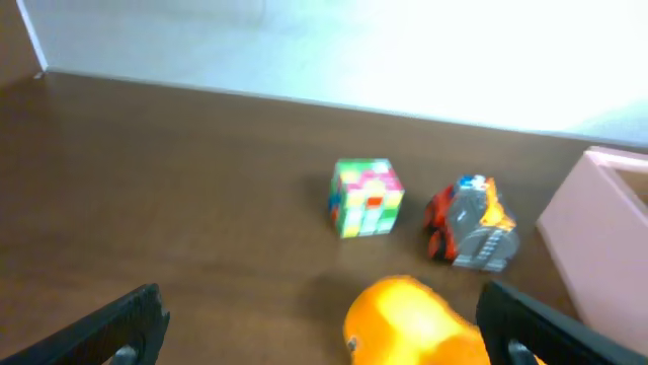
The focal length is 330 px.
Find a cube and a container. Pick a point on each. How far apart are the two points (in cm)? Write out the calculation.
Cube: pixel (366, 198), depth ≈ 31.7 cm
Container: pixel (597, 238), depth ≈ 29.4 cm
Offset across the image ≈ 21.0 cm
Depth offset = 31.7 - 29.4 = 2.3 cm
Straight-line distance = √(offset across the image² + depth offset²) = √(21.0² + 2.3²) = 21.1 cm
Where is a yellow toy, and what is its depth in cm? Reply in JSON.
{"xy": [411, 324], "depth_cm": 20.7}
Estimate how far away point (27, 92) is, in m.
0.526
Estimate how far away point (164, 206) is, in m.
0.352
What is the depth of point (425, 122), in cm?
59.2
